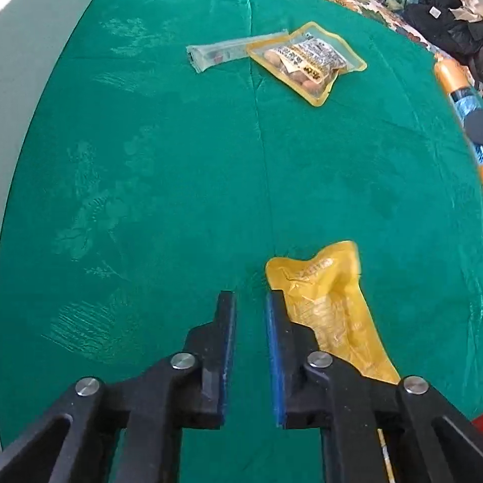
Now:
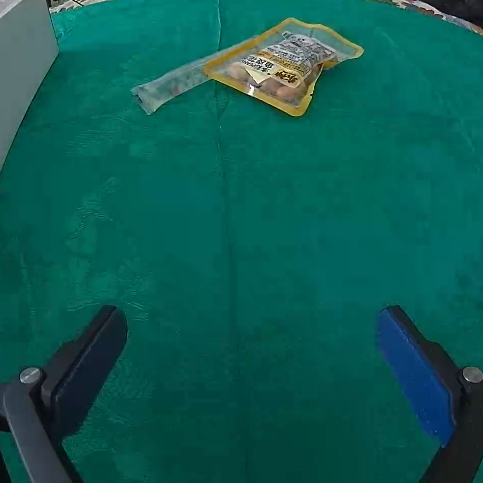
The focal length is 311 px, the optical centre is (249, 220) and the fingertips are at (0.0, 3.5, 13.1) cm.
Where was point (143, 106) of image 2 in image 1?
[194, 64]
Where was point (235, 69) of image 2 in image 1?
[271, 55]
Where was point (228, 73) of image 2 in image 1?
[265, 56]
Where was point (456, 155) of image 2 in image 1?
[424, 165]
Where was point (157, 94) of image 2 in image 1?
[207, 58]
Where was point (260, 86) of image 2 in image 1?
[290, 75]
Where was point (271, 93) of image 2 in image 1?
[298, 83]
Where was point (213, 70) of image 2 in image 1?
[253, 50]
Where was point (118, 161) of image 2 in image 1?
[170, 106]
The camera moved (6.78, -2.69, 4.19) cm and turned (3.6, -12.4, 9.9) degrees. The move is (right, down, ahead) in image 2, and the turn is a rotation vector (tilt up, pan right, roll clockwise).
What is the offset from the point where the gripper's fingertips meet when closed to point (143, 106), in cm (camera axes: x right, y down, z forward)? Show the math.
Same point in image 1: (194, 64)
Lens distortion: significant, but it mostly cancels in the depth
Corrected for the turn = (194, 64) rotated by (-3.6, 12.4, -9.9) degrees = (239, 96)
Shift in x = 239 − 143 = 96 px
Pixels from centre = 239 − 249 = -10 px
Depth = (focal length × move right − pixels from centre × move ahead) ÷ shift = (311 × 6.78 − (-10) × 4.19) ÷ 96 = (2108.58 − (-41.9)) ÷ 96 = 2150.48 ÷ 96 = 22.4 cm
Right of the camera ≈ -8.4 cm
Down from the camera ≈ -9.0 cm
From the fingertips = (right, down, depth) − fingertips = (-8.4, -9.0, 22.4) − (0.0, 3.5, 13.1) = (-8.4, -12.5, 9.3) cm
Between the fingers? no
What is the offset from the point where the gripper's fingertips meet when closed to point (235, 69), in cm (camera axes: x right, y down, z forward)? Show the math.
Same point in image 1: (271, 55)
Lens distortion: significant, but it mostly cancels in the depth
Corrected for the turn = (271, 55) rotated by (-3.6, 12.4, -9.9) degrees = (311, 68)
Shift in x = 311 − 235 = 76 px
Pixels from centre = 311 − 249 = 62 px
Depth = (focal length × move right − pixels from centre × move ahead) ÷ shift = (311 × 6.78 − 62 × 4.19) ÷ 76 = (2108.58 − 259.78) ÷ 76 = 1848.8 ÷ 76 = 24.3 cm
Right of the camera ≈ -1.2 cm
Down from the camera ≈ -12.8 cm
From the fingertips = (right, down, depth) − fingertips = (-1.2, -12.8, 24.3) − (0.0, 3.5, 13.1) = (-1.2, -16.3, 11.2) cm
Between the fingers? no
